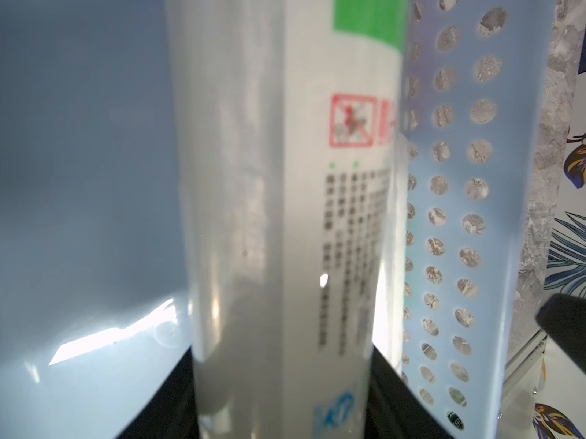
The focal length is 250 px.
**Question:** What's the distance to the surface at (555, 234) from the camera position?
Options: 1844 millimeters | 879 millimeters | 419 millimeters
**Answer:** 419 millimeters

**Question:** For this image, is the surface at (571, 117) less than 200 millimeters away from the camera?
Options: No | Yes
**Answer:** No

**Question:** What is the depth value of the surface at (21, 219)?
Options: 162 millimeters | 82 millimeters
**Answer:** 82 millimeters

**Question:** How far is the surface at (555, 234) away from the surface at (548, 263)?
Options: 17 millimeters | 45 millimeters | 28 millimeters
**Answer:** 45 millimeters

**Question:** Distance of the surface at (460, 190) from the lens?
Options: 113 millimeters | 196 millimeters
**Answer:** 113 millimeters

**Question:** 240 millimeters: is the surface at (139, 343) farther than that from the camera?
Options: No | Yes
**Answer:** No

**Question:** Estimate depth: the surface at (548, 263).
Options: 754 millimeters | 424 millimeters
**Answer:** 424 millimeters

